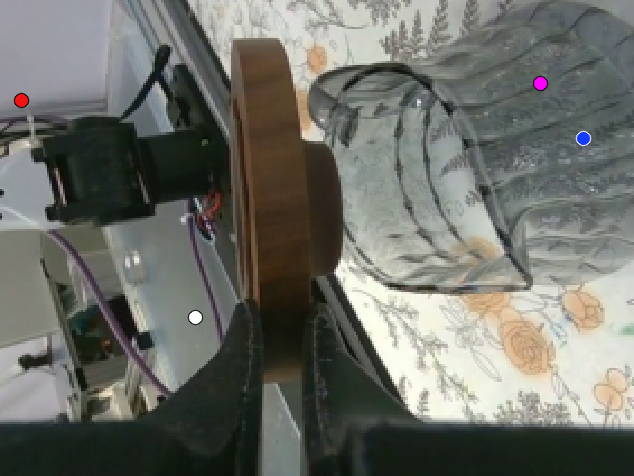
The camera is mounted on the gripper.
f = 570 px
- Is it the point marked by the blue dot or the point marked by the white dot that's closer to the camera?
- the point marked by the blue dot
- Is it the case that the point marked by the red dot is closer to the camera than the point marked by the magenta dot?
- no
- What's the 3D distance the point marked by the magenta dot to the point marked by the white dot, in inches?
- 23 inches
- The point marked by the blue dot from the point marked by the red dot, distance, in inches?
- 31 inches
